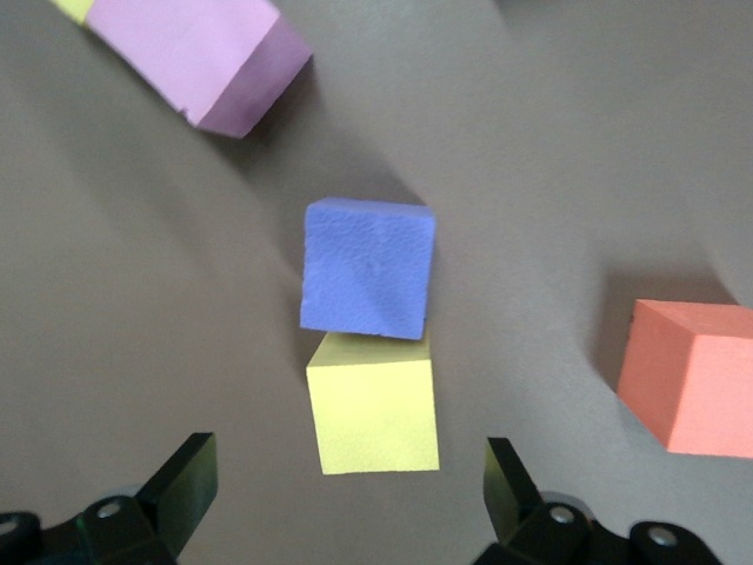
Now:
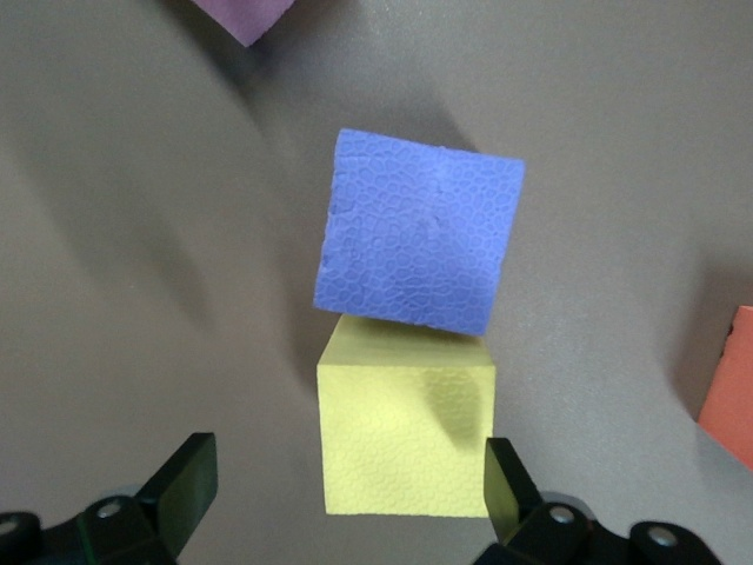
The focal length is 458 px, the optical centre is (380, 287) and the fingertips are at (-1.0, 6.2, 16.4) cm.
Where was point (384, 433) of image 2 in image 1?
[358, 413]
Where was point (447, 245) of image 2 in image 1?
[387, 278]
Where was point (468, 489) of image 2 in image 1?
[422, 449]
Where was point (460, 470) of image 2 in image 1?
[415, 436]
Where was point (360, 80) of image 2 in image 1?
[327, 154]
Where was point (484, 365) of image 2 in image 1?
[424, 359]
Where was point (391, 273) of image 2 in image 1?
[351, 301]
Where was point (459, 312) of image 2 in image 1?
[401, 324]
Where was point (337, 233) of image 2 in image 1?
[311, 276]
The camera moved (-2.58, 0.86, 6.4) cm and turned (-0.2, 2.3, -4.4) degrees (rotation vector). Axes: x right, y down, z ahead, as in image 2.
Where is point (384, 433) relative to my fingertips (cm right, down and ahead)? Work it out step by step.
In image 1: (358, 413)
Lens distortion: small
Without the rotation = (358, 413) rotated by (0.2, -2.3, 4.4) degrees = (330, 409)
Shift in x = 330 - 384 = -54 px
Pixels from centre = 330 - 380 = -50 px
Depth = (focal length * move right - pixels from centre * move ahead) / shift = (458 * (-2.58) - (-50) * 6.4) / (-54) = (-1181.64 - (-320)) / (-54) = -861.64 / (-54) = 16.0 cm
Right of the camera = (x - centre x) * depth / focal length = (384 - 380) * 16.0 / 458 = 0.1 cm
Down from the camera = (y - centre y) * depth / focal length = (433 - 287) * 16.0 / 458 = 5.1 cm
Offset = (right, down, depth) - fingertips = (0.1, 5.1, 16.0) - (-1.0, 6.2, 16.4) = (1.1, -1.1, -0.4) cm
Would closing now pinch that exact spot? maybe
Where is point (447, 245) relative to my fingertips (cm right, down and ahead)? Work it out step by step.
In image 1: (387, 278)
Lens distortion: small
Without the rotation = (387, 278) rotated by (0.2, -2.3, 4.4) degrees = (369, 276)
Shift in x = 369 - 447 = -78 px
Pixels from centre = 369 - 380 = -11 px
Depth = (focal length * move right - pixels from centre * move ahead) / shift = (458 * (-2.58) - (-11) * 6.4) / (-78) = (-1181.64 - (-70.4)) / (-78) = -1111.24 / (-78) = 14.2 cm
Right of the camera = (x - centre x) * depth / focal length = (447 - 380) * 14.2 / 458 = 2.1 cm
Down from the camera = (y - centre y) * depth / focal length = (245 - 287) * 14.2 / 458 = -1.3 cm
Offset = (right, down, depth) - fingertips = (2.1, -1.3, 14.2) - (-1.0, 6.2, 16.4) = (3.1, -7.5, -2.2) cm
Would closing now pinch that exact spot? no
